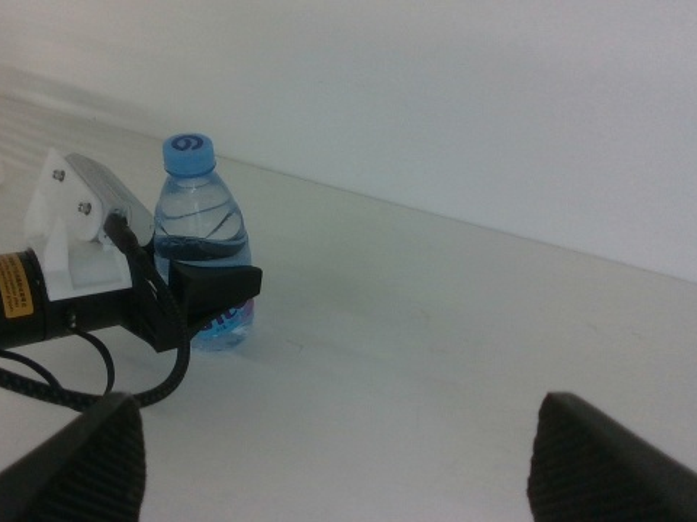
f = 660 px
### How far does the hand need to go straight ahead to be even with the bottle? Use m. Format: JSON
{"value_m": 0.299}

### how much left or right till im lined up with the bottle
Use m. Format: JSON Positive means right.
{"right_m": -0.075}

